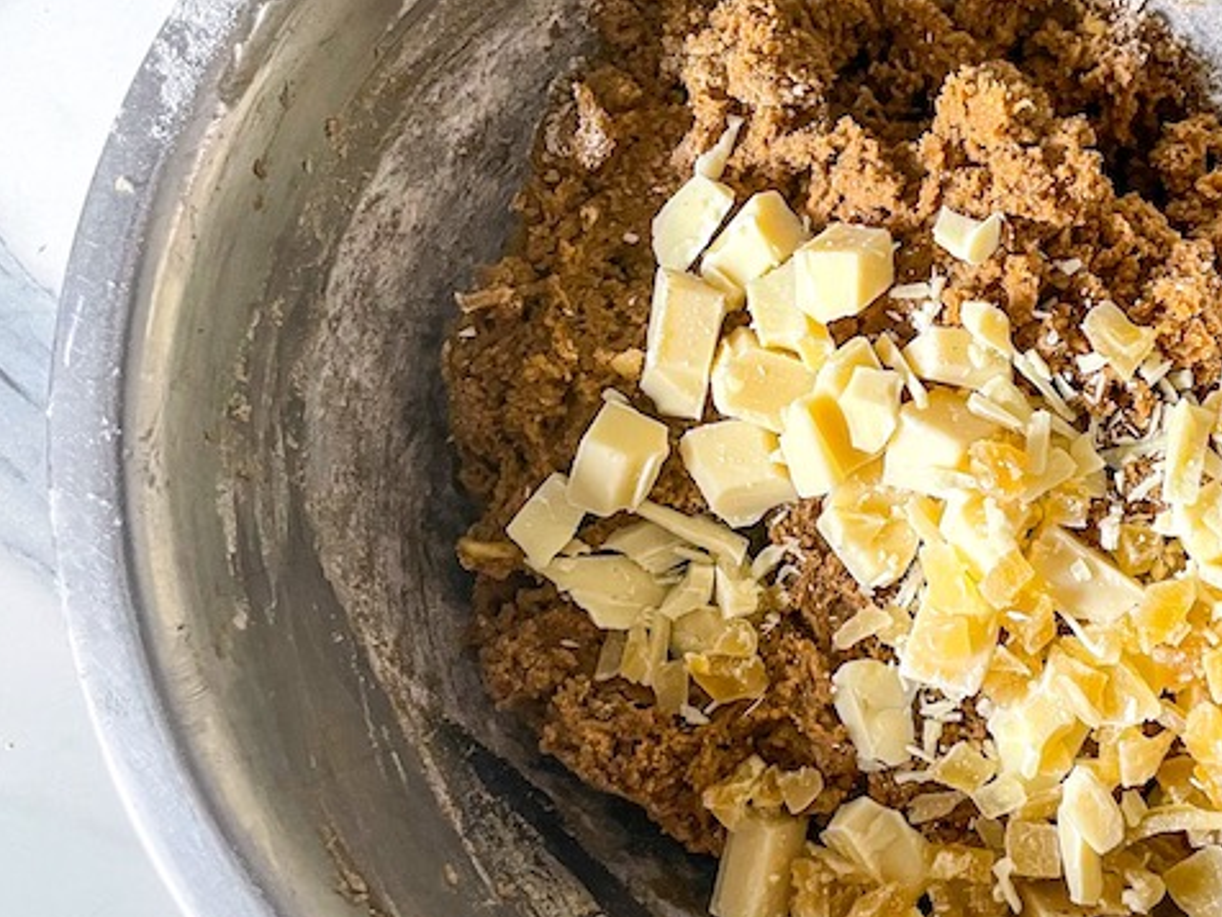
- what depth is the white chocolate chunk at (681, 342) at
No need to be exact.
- 33 cm.
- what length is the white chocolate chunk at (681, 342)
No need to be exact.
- 2 cm.
